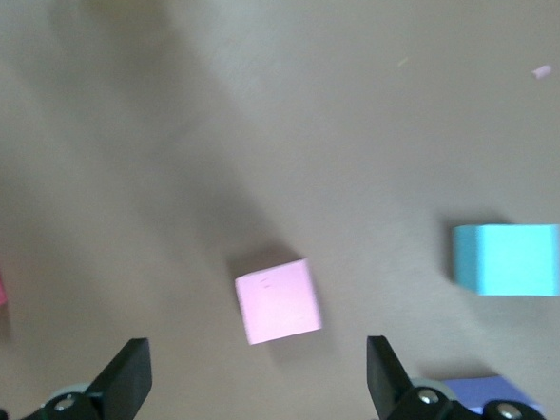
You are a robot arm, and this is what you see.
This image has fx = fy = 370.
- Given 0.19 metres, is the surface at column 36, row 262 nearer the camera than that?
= nope
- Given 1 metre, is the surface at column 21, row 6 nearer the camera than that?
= yep
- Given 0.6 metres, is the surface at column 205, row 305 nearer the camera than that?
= yep
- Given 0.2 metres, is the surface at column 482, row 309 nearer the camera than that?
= nope
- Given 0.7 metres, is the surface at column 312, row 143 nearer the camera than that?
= yep
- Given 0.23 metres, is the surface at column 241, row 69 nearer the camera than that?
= nope
